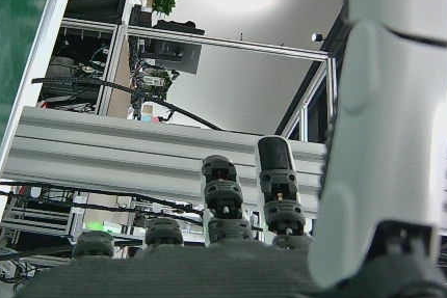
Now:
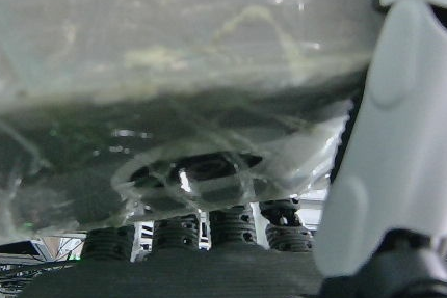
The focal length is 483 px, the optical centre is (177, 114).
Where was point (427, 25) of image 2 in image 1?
moved
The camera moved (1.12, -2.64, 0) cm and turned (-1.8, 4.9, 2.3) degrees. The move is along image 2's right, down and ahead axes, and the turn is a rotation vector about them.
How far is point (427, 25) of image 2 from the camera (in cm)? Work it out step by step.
In image 1: it moved, so can't triangulate
Depth ≈ 9.5 cm
